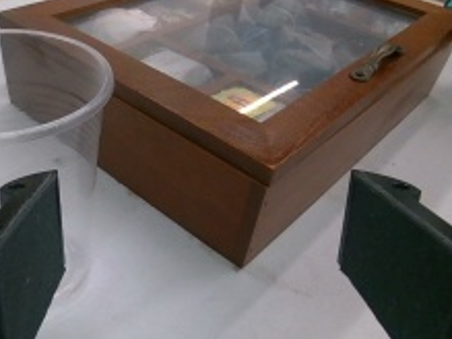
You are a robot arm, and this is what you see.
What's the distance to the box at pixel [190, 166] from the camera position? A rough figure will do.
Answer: approx. 8 inches
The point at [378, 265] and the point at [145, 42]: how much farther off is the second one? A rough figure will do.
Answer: approx. 7 inches
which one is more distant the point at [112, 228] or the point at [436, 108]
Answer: the point at [436, 108]
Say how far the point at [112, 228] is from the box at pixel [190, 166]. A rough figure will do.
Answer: approx. 2 inches
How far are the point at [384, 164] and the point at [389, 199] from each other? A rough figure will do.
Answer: approx. 8 inches
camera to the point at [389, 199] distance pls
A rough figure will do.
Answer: approx. 4 inches
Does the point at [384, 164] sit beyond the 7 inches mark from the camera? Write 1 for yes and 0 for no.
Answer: 1
